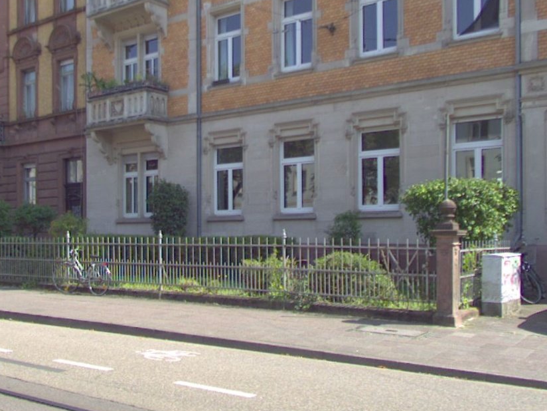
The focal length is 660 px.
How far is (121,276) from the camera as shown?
1681 cm

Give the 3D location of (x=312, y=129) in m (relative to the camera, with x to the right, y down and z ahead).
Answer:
(1.04, -2.06, 18.87)

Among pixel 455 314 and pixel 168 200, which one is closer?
pixel 455 314

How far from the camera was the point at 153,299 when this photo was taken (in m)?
13.1

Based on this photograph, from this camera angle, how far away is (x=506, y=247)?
13020 millimetres

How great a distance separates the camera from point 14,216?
19.1 metres

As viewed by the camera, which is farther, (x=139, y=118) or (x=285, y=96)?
(x=139, y=118)

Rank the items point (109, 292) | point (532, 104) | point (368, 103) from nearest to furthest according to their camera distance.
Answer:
point (109, 292) → point (532, 104) → point (368, 103)

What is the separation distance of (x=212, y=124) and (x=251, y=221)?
3300 millimetres

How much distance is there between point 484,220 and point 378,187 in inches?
199

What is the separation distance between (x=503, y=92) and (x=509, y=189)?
3.51 m

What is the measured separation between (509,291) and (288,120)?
30.2ft

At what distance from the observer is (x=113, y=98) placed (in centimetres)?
2177

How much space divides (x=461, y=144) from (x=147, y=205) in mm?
10584

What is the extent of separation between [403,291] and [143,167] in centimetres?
1318

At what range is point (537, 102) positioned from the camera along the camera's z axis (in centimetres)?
1559

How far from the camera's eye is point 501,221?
43.3ft

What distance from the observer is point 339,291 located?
455 inches

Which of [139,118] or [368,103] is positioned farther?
[139,118]

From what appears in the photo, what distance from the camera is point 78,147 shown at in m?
24.2

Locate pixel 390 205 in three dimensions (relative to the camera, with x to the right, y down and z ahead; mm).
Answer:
(2979, 16, 17782)

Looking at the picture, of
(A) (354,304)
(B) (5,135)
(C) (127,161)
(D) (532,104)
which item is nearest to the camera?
(A) (354,304)

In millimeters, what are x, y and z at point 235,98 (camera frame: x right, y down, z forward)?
(-1202, -3169, 20273)
